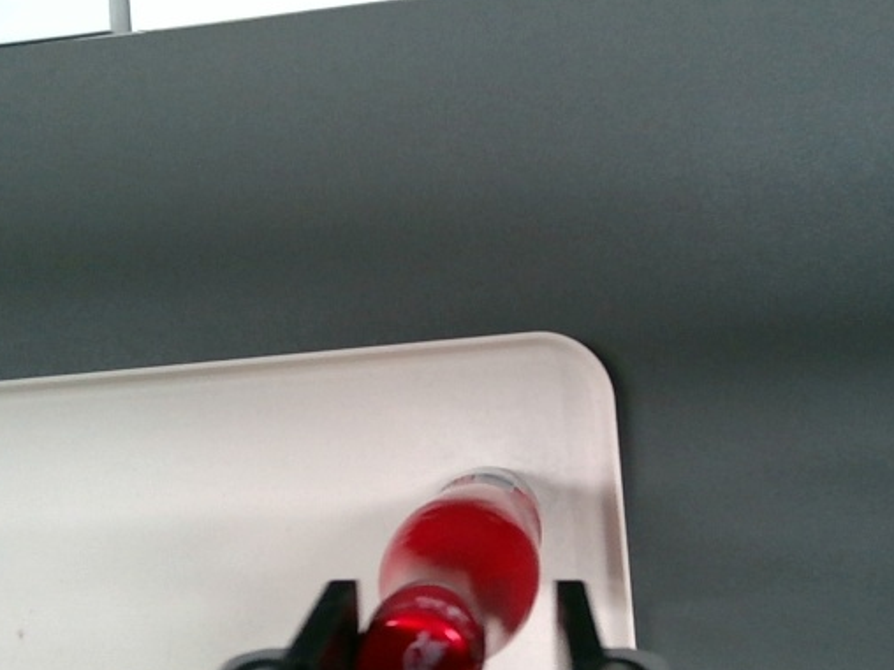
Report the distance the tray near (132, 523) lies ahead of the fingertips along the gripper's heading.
0.180 m.
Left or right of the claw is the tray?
Left.
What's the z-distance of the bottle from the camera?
0.183 m.
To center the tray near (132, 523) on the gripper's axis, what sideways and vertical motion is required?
Left by 0.172 m and down by 0.041 m.
